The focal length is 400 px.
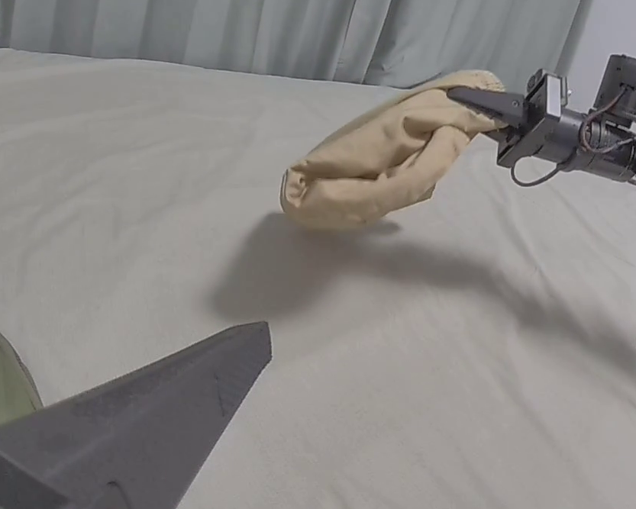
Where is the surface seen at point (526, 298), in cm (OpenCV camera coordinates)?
(25.3, 6.7, 46.2)

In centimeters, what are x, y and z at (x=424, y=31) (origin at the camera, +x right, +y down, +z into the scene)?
(36.3, -81.4, 127.3)

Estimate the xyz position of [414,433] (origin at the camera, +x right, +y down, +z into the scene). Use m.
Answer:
(0.069, 0.146, 0.316)

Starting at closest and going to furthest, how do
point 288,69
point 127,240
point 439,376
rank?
point 439,376
point 127,240
point 288,69

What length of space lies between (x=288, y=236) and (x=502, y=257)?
29.6 cm

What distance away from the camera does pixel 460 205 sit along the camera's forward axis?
65.5 cm

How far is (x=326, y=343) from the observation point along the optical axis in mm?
379

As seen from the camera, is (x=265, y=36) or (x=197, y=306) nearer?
(x=197, y=306)

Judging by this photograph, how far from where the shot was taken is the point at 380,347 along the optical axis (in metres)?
0.385

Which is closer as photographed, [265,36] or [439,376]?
[439,376]

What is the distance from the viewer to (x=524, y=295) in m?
0.468

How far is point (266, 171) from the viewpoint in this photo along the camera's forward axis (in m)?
0.628

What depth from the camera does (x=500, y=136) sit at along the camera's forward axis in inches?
12.82

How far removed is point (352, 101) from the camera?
3.612 ft

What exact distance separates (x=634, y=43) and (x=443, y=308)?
201.8 cm

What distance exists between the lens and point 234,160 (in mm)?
639

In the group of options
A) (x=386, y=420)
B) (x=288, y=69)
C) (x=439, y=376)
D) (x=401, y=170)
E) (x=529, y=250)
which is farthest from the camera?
(x=288, y=69)

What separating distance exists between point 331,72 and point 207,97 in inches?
21.97

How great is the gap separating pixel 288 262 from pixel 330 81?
1.005 meters

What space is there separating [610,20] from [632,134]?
1926 mm

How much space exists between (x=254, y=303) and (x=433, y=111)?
24.5 cm

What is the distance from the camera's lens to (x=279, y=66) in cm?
120.6
